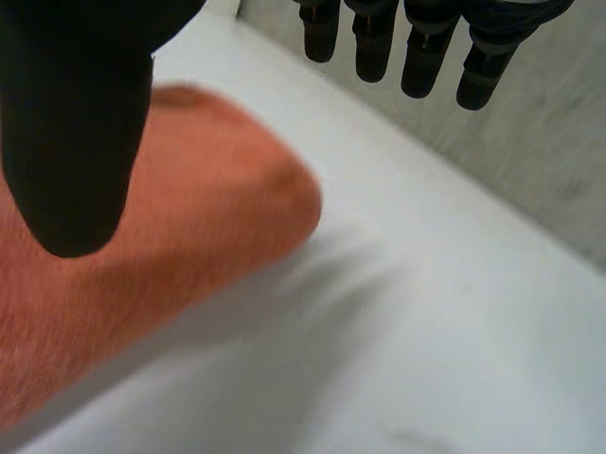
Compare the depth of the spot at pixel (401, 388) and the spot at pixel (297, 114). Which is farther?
spot at pixel (297, 114)
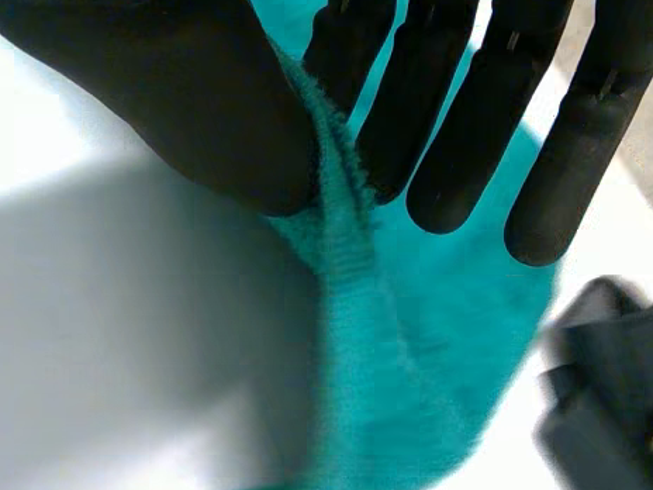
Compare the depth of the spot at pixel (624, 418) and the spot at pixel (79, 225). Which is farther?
spot at pixel (624, 418)
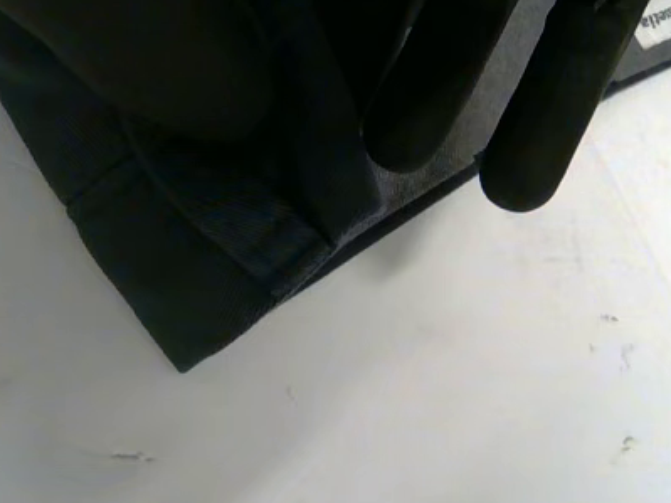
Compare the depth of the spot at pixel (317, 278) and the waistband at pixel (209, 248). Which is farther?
spot at pixel (317, 278)
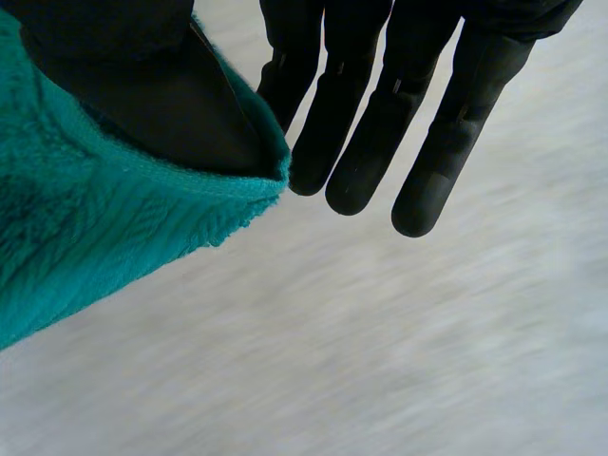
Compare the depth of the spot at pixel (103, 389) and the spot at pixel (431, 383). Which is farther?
spot at pixel (431, 383)
